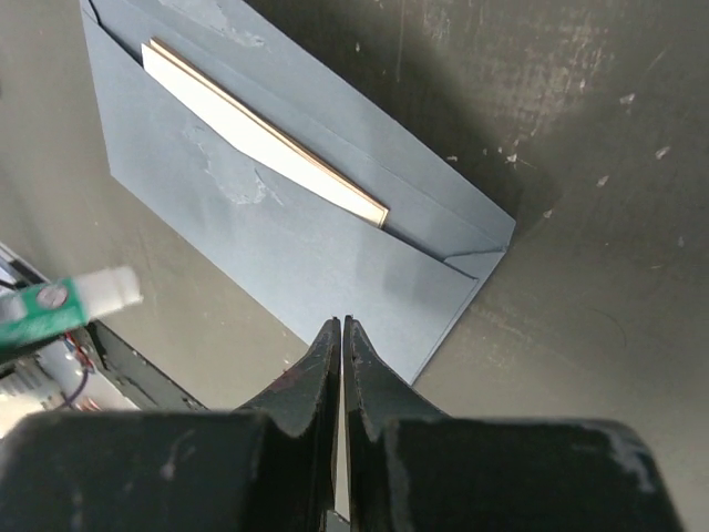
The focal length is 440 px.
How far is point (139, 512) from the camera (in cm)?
2.9
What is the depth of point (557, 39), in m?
0.098
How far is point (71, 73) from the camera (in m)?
0.240
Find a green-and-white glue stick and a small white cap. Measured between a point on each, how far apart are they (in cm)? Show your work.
Green-and-white glue stick: at (38, 313), depth ≈ 15.7 cm
Small white cap: at (106, 290), depth ≈ 17.4 cm
Gap across the image ≈ 1.8 cm
Depth gap = 17.4 − 15.7 = 1.7 cm
Total distance = √(gap across the image² + depth gap²) = √(1.8² + 1.7²) = 2.5 cm
